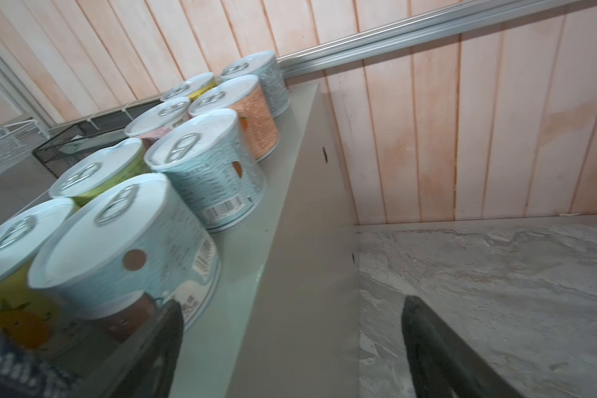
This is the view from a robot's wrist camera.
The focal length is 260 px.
Depth aside, aligning with the white-lidded tin at column 202, row 154 needs a move of 2.1 inches to the left and 0.7 inches up.
The forward distance from the fingertips along the approach axis to the white-lidded tin at column 202, row 154 is 3.7 inches.
